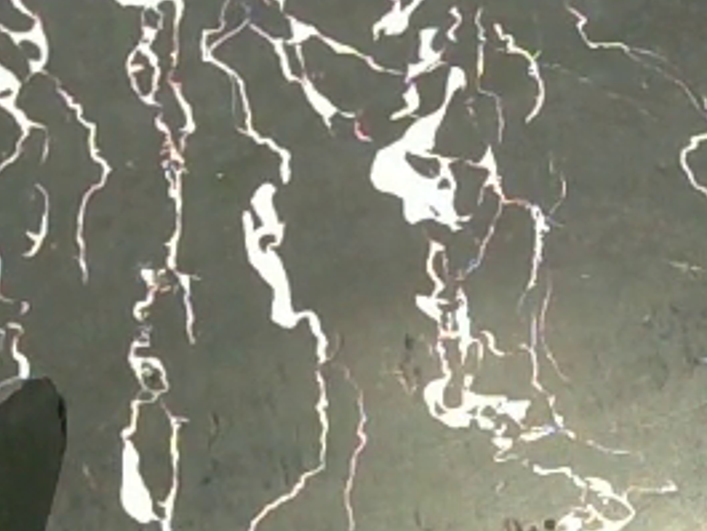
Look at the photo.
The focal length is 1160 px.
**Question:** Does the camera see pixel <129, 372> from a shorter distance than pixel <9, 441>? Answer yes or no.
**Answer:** No.

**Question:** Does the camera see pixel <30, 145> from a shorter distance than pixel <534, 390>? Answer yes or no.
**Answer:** No.

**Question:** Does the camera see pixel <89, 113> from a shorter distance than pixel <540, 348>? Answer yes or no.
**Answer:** No.

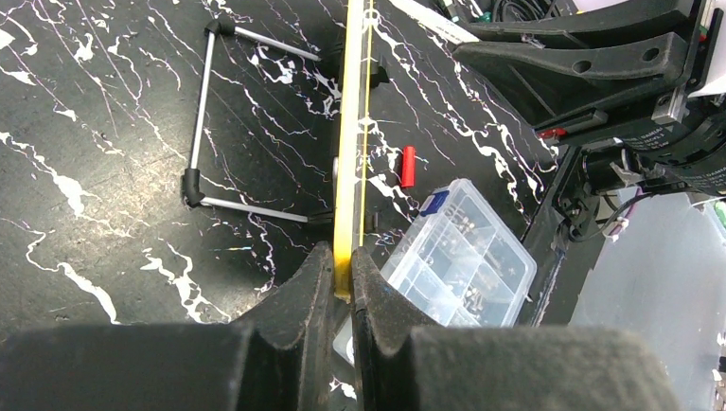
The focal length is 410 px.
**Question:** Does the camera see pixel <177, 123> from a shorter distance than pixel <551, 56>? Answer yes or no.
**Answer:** No.

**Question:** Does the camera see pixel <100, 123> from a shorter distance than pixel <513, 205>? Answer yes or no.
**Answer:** Yes.

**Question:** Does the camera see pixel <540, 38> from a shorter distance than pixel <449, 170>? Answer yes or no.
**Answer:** Yes.

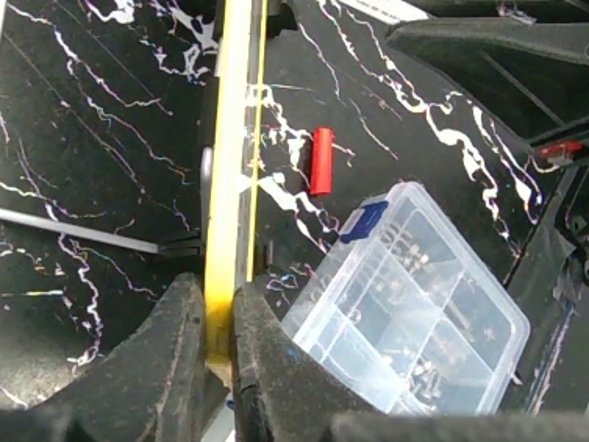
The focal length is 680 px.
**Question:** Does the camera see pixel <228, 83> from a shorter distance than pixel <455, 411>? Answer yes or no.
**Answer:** Yes.

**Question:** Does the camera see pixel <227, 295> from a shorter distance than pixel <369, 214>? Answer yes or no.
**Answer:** Yes.

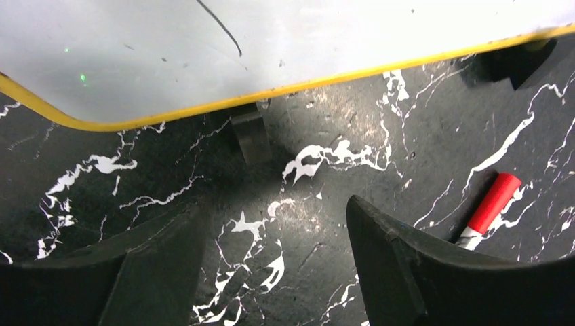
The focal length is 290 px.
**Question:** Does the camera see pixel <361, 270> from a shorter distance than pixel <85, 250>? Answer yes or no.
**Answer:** No.

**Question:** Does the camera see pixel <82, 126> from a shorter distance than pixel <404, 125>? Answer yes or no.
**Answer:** Yes.

